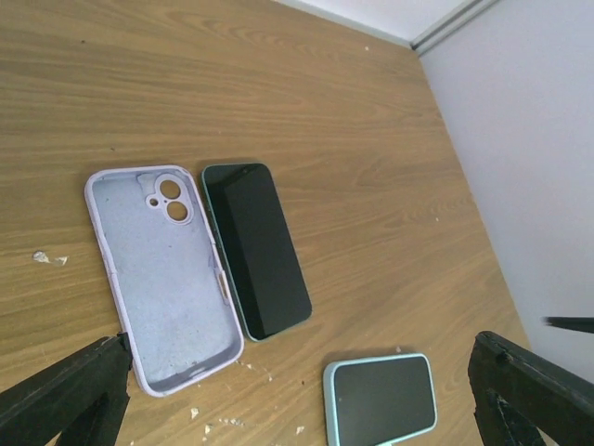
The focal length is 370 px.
Determine whether the pale lavender case is wider than 4.3 centimetres. Write 1 for yes and 0 for no.
Answer: 1
Please estimate the real-world length of the pale lavender case, taking its longest visible dimension. I need it in cm.
Answer: approx. 15.2 centimetres
